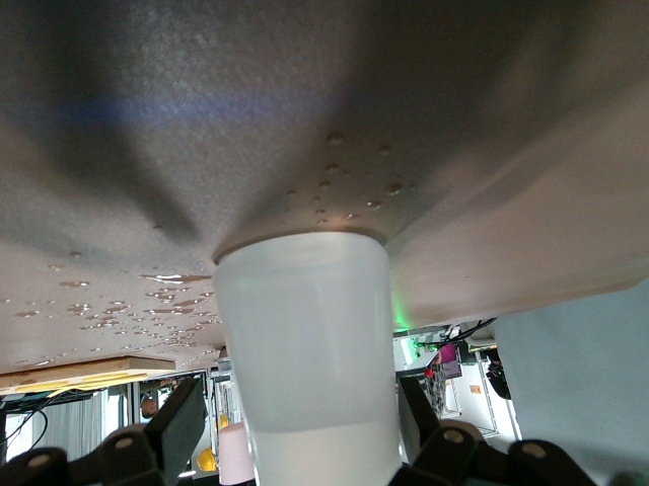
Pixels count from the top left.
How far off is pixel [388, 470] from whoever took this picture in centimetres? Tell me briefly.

Roughly 13 cm.

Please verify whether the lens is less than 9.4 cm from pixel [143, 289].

No.

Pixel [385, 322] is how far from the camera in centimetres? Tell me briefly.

About 14 cm.

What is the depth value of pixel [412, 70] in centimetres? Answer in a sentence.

I'd say 6 cm.

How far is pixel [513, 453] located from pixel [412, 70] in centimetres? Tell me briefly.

Just about 10 cm.

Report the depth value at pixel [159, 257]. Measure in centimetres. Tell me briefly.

About 14 cm.

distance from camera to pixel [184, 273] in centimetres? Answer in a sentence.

It's roughly 16 cm from the lens.

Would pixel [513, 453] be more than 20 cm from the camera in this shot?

No.

